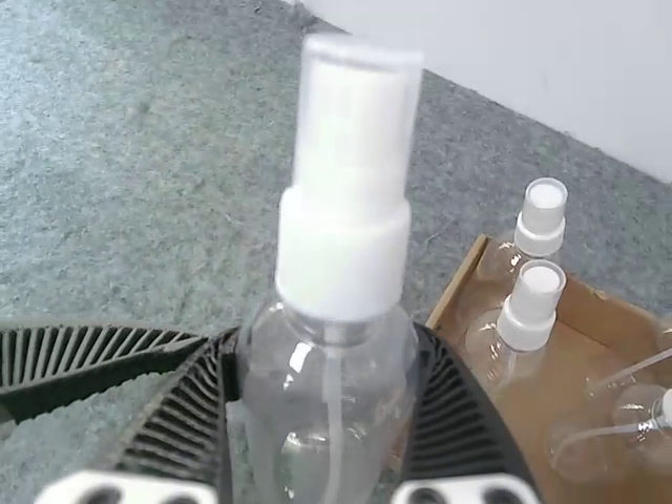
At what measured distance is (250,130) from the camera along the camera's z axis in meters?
0.504

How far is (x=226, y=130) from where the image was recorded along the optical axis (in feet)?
1.646

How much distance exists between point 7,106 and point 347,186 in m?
0.594

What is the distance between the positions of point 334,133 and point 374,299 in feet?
0.116

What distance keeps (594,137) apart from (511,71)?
0.113 meters

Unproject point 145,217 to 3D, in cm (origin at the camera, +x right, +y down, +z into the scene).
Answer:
(-18.6, -3.3, 44.0)

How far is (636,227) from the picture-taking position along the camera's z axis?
472 millimetres

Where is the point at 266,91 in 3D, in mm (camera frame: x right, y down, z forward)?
(-90, -183, 538)

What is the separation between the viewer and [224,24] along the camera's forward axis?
0.603 metres

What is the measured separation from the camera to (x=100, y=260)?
0.415 meters

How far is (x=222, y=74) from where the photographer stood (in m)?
0.553

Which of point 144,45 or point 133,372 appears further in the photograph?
point 144,45

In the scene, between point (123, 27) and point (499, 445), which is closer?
point (499, 445)

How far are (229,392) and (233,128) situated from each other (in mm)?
434

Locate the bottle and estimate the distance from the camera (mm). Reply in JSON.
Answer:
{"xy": [334, 316], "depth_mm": 99}

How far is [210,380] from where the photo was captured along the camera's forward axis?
106 millimetres

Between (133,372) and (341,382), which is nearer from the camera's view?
(341,382)

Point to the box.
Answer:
(454,281)

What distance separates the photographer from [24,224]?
437 mm
